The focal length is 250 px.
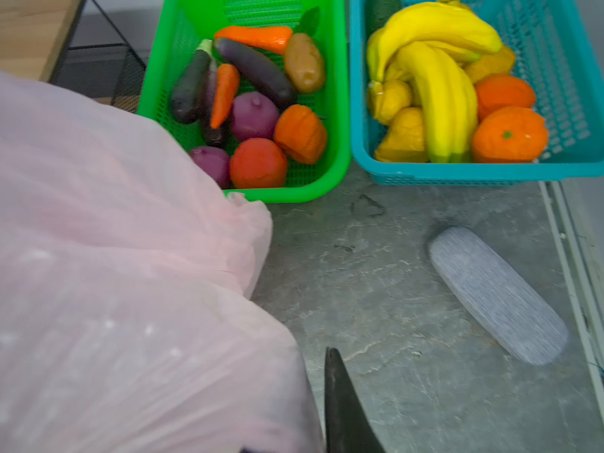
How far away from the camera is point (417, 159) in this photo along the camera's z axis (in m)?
0.312

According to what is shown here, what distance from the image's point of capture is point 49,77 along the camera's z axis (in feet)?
0.858

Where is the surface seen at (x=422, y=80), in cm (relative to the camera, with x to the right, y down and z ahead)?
(13.7, -15.5, 27.8)

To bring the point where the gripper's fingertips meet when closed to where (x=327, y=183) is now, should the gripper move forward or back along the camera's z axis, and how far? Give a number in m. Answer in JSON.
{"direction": "forward", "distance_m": 0.167}

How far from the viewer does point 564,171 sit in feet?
0.763

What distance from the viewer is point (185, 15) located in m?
0.393

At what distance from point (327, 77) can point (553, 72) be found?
279 millimetres

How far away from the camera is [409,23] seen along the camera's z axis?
0.284 metres

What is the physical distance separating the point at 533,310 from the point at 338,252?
0.219 m

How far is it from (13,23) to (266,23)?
1.054ft

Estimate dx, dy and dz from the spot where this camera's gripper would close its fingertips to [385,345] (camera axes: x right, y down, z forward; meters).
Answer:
(0.099, 0.085, 0.209)

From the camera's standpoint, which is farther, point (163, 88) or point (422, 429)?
point (163, 88)

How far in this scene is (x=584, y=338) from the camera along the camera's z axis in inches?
11.21

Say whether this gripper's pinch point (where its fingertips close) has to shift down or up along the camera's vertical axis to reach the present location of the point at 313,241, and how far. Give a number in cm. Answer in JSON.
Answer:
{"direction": "up", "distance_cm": 2.9}

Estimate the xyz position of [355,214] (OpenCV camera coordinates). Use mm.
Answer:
(75, -16, 352)

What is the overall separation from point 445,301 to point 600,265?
0.755 ft

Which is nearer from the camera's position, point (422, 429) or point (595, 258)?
point (422, 429)

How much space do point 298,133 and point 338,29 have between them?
137 mm

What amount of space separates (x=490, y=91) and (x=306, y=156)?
0.243 meters

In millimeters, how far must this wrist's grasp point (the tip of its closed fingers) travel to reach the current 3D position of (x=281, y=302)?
244

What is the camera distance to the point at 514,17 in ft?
1.144

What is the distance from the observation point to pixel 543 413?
27.0 centimetres

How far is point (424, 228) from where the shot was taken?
33.6 cm

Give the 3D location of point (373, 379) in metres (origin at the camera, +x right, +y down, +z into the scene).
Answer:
(0.083, 0.166, 0.298)
